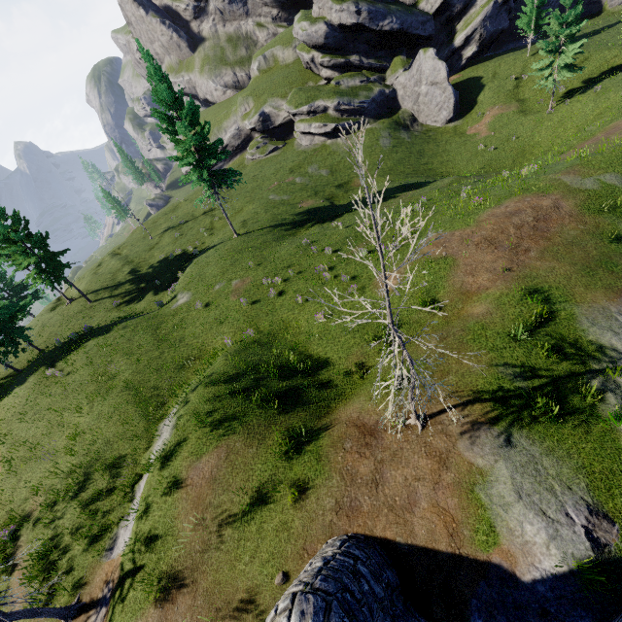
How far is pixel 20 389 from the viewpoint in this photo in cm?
2220

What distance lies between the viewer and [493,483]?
27.7ft

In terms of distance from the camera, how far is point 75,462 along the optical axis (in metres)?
16.0

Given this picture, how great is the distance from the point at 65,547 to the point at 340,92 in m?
52.1

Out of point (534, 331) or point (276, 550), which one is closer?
point (276, 550)

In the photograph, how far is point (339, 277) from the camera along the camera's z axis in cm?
1969

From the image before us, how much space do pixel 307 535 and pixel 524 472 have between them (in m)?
6.29

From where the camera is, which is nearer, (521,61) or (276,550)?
(276,550)

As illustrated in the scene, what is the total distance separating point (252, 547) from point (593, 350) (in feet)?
42.0

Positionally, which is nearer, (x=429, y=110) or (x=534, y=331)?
(x=534, y=331)

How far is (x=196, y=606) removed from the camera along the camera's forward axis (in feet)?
29.1

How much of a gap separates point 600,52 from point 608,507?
51340 mm

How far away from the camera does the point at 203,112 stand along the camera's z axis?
60594 millimetres

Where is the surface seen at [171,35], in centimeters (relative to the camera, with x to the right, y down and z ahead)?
(-2663, -5260, 5938)

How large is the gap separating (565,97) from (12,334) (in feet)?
191

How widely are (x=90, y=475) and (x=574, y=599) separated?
18.4 m

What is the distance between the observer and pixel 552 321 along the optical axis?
38.6 ft

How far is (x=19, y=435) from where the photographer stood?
1906cm

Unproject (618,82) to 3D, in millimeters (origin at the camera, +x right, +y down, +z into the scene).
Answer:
(28698, -21354, 29016)

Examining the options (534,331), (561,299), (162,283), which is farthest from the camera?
(162,283)

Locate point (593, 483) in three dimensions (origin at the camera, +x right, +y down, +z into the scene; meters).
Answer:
(7.07, 4.32, 7.79)

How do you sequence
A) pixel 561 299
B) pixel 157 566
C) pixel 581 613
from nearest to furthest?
pixel 581 613, pixel 157 566, pixel 561 299

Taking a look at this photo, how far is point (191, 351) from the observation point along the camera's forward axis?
20.0 m
